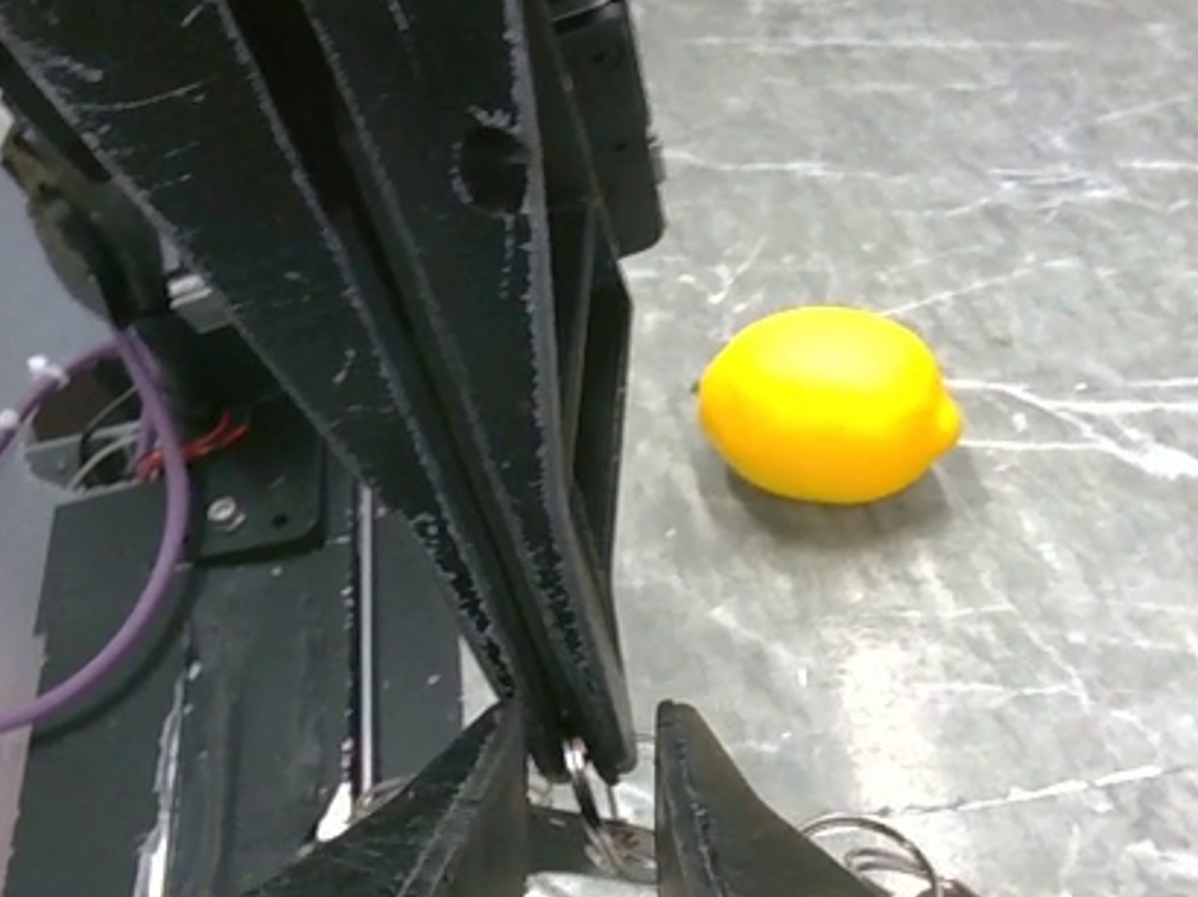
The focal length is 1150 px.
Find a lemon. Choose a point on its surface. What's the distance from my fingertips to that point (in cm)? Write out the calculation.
Where the fingertips would meet: at (585, 727), depth: about 14.9 cm
Lemon: at (831, 407), depth: about 37.7 cm
Ahead = object depth - fingertip depth = 37.7 - 14.9 = 22.8 cm
Right of the fingertips: about 7.2 cm
Down from the fingertips: about -7.7 cm
Total distance = sqrt(ahead^2 + right^2 + down^2) = sqrt(22.8^2 + 7.2^2 + (-7.7)^2) = 25.1 cm
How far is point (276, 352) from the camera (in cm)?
12.8
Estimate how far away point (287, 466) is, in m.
0.46
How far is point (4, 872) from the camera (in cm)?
38.1
